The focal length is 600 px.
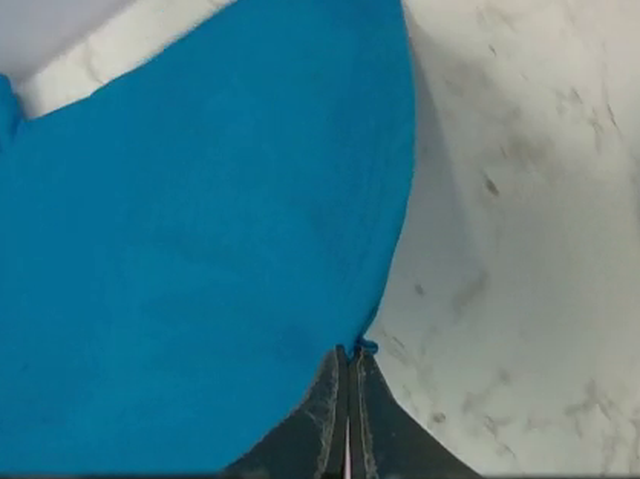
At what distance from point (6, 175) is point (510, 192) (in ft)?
1.68

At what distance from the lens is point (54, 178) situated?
58.2 cm

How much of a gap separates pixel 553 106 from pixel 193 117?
26.9cm

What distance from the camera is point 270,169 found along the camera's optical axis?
41.7 centimetres

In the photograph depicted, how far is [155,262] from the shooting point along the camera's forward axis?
0.47m

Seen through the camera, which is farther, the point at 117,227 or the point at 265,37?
the point at 117,227

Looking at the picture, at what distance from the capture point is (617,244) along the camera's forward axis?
32.8cm

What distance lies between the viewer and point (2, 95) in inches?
26.45

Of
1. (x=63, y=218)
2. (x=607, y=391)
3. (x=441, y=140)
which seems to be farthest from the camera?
(x=63, y=218)

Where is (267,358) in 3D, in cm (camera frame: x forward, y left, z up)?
(37.5, 3.3, -7.5)

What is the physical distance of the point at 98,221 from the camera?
20.71 inches

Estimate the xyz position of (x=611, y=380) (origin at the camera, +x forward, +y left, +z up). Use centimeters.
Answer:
(31.1, -15.9, -7.7)

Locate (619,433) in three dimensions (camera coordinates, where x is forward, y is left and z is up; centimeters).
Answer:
(30.2, -16.0, -10.4)

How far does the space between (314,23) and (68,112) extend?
290 mm

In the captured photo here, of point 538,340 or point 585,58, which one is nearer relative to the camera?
point 538,340

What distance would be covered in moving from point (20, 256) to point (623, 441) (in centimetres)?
53.6

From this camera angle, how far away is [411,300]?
1.261 feet

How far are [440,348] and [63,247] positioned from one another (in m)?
0.36

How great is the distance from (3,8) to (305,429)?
0.65 m

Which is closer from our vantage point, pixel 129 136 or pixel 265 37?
pixel 265 37

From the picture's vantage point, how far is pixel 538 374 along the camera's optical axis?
1.087ft

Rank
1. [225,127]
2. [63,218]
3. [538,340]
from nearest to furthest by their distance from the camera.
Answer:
[538,340]
[225,127]
[63,218]

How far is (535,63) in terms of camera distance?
38.4 cm
